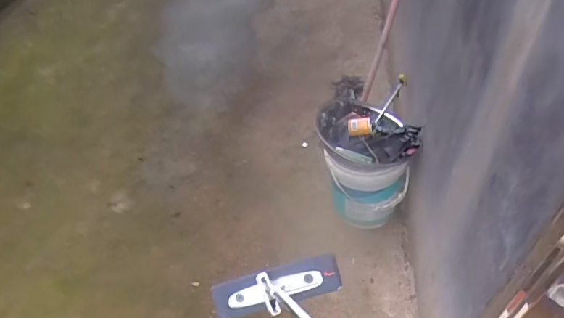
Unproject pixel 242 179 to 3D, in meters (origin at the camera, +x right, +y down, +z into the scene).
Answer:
(-0.188, 0.099, 2.008)

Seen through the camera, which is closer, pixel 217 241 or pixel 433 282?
pixel 433 282

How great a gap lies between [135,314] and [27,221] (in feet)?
2.403

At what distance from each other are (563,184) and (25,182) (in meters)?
2.139

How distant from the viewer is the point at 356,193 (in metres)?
1.604

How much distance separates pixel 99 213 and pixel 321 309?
1.073 meters

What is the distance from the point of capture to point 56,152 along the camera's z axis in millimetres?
2092

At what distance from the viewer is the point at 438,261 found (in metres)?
1.217

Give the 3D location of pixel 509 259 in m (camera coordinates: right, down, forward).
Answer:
(0.405, 0.179, 0.750)

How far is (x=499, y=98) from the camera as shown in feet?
2.600

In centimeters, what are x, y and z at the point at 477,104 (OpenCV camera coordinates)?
(45.4, -12.5, 97.8)

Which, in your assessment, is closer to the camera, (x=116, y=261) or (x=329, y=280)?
(x=329, y=280)

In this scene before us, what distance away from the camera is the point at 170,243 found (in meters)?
1.801

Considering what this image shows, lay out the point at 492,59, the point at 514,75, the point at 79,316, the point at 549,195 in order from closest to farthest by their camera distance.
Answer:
the point at 549,195, the point at 514,75, the point at 492,59, the point at 79,316

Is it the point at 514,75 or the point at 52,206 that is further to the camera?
the point at 52,206

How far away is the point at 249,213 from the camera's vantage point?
6.077 ft

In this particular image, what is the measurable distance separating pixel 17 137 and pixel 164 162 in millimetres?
754

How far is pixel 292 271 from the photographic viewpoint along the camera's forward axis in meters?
1.372

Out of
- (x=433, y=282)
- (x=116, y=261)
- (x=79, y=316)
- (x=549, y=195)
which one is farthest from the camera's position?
(x=116, y=261)

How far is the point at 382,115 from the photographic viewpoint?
5.552ft

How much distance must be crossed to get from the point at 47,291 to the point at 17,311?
11.7 cm

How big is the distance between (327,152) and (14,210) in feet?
4.745

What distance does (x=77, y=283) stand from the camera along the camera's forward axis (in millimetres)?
1702
